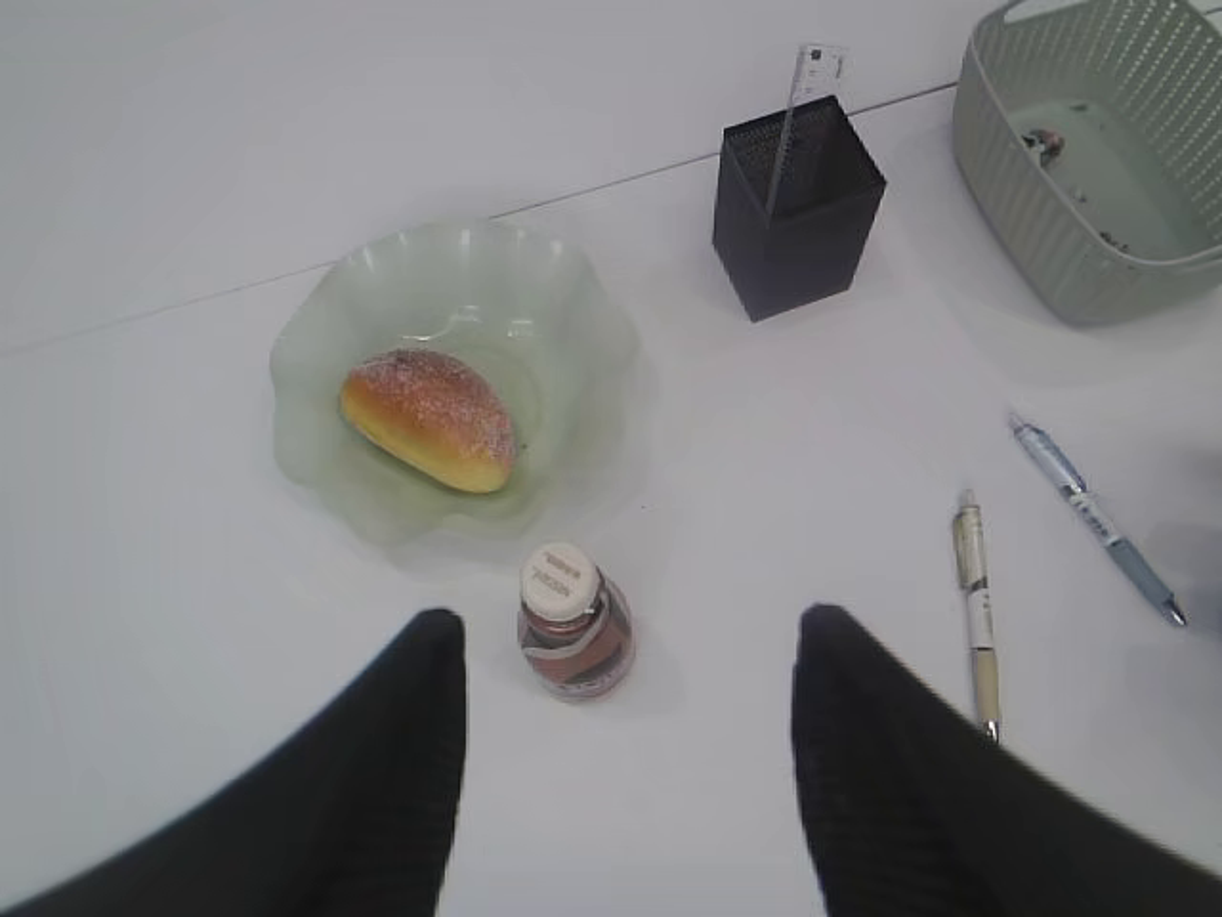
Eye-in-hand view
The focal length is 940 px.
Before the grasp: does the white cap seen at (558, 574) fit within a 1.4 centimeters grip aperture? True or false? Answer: false
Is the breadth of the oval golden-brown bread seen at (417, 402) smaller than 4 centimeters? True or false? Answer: false
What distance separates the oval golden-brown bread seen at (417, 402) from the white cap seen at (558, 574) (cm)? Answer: About 18.9 centimeters, straight-line.
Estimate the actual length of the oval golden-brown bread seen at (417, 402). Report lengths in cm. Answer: About 10.6 centimeters, I think.
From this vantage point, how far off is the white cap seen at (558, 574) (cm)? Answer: Maybe 38.4 centimeters.
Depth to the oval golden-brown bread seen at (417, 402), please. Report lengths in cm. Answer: Roughly 53.3 centimeters from the viewpoint.
